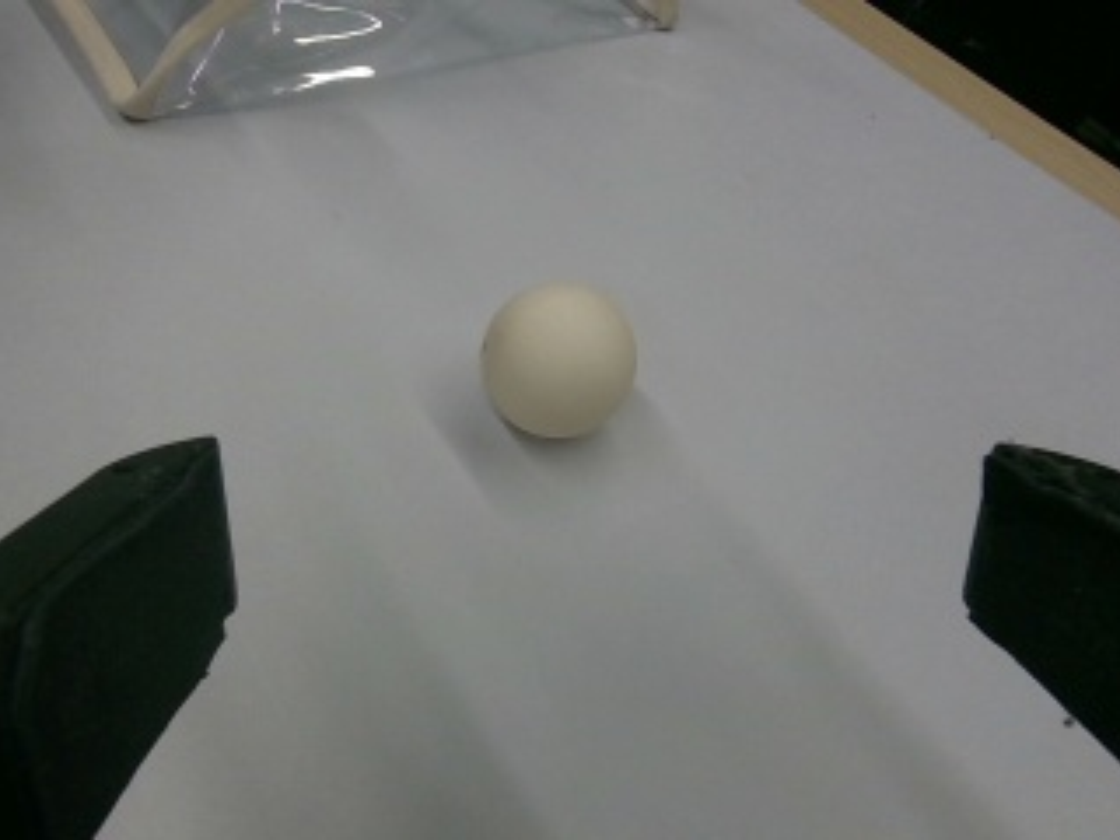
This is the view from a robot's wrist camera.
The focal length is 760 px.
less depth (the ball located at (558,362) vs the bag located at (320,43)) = The ball
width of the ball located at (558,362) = 0.038 m
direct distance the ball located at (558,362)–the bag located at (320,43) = 0.205 m
